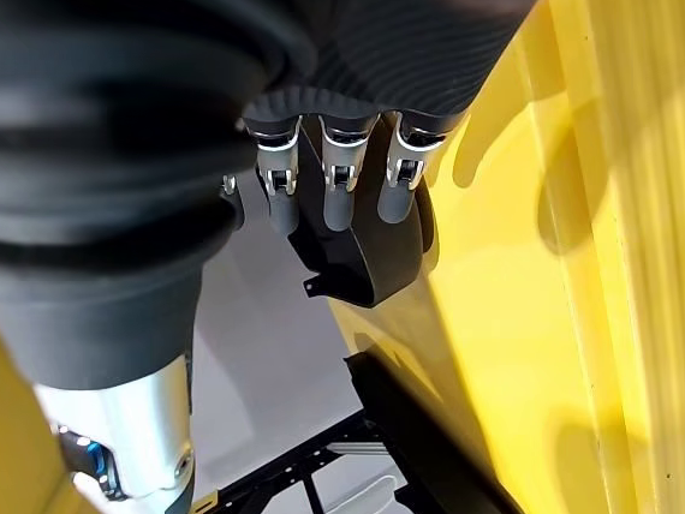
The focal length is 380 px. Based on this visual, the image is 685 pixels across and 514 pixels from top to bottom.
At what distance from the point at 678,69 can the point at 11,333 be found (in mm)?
153

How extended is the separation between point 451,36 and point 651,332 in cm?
11.2

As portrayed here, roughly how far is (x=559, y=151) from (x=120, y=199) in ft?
0.413

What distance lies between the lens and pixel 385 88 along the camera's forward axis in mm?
84

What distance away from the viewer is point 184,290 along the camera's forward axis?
0.194ft

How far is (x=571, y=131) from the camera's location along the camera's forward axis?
118mm

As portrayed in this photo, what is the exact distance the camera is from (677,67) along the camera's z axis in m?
0.103

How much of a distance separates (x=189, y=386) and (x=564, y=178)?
125 mm

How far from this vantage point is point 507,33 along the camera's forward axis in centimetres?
7.7

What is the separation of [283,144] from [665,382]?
15.7 cm

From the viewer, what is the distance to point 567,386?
0.165 metres

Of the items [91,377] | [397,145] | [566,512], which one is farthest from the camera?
[566,512]

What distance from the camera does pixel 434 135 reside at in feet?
0.412

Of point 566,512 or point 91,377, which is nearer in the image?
point 91,377

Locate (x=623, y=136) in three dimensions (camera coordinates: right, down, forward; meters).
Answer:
(0.074, -0.032, 0.108)

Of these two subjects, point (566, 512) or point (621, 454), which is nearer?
point (621, 454)

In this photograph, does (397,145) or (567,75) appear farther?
(397,145)

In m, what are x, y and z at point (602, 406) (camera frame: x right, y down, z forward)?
(0.101, 0.058, 0.151)

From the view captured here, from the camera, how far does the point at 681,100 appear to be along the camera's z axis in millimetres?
105

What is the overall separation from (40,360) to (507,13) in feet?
0.316

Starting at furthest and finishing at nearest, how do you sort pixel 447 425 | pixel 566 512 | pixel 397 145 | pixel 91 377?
pixel 447 425 > pixel 566 512 > pixel 397 145 > pixel 91 377

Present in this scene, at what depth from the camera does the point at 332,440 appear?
0.615 m

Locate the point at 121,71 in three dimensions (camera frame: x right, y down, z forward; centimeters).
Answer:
(-2.4, -2.0, 4.1)
